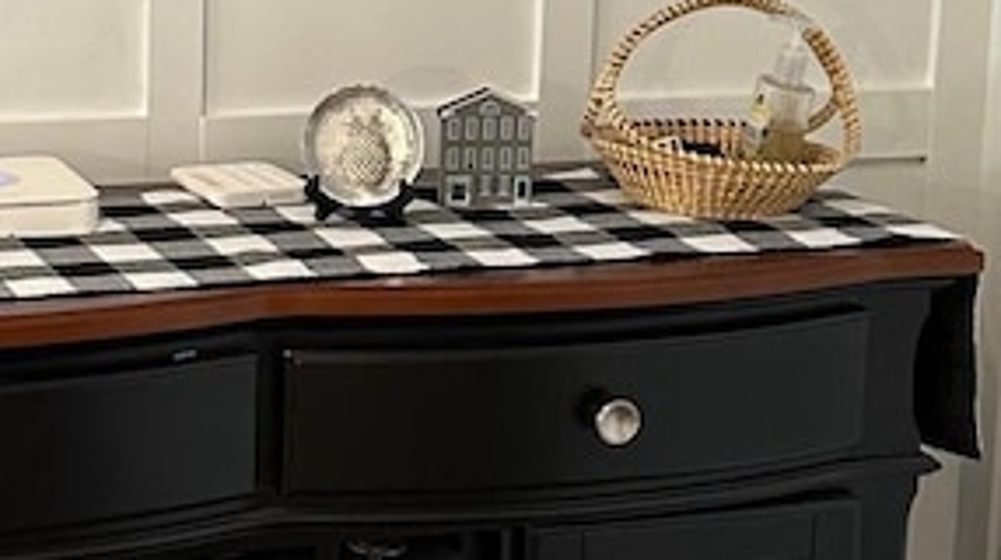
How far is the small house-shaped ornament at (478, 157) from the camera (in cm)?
280.9
